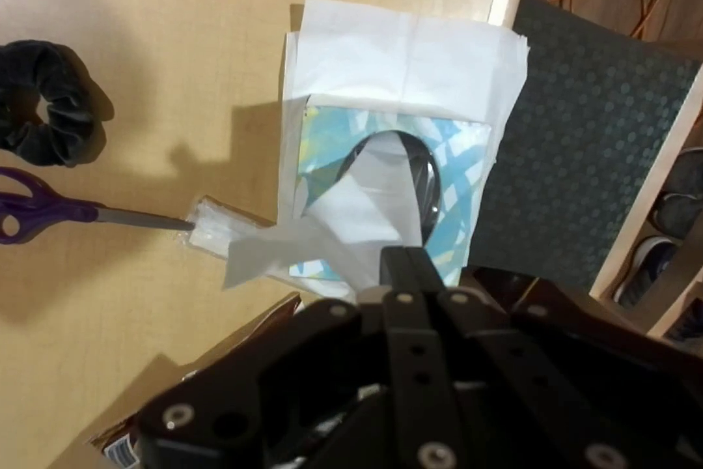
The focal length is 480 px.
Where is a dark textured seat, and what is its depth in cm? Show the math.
Location: (579, 143)
Edges: (551, 280), (615, 33)
Span in pixels = √((615 − 551)² + (280 − 33)²) = 255 px
Physical span ≈ 38.5 cm
Distance = focal length × physical span / span in pixels = 480 × 38.5 / 255 = 72.5 cm
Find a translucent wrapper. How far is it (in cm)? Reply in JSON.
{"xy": [224, 228], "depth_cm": 43.3}
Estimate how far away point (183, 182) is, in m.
0.425
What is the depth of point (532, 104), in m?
0.688
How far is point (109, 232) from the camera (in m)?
0.439
